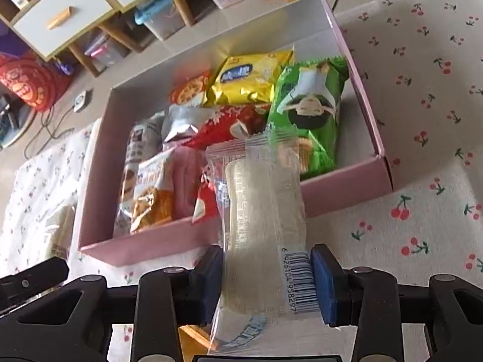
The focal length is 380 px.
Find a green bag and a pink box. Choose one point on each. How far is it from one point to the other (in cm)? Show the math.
Green bag: pixel (310, 86), depth ≈ 26.4 cm
Pink box: pixel (305, 25), depth ≈ 35.2 cm
Gap in the image plane ≈ 8.1 cm
Depth gap = 35.2 - 26.4 = 8.8 cm
Straight-line distance = sqrt(gap in the image plane^2 + depth gap^2) = sqrt(8.1^2 + 8.8^2) = 12.0 cm
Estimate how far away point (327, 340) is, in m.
0.211
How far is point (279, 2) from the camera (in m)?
1.014
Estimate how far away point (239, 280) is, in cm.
12.5
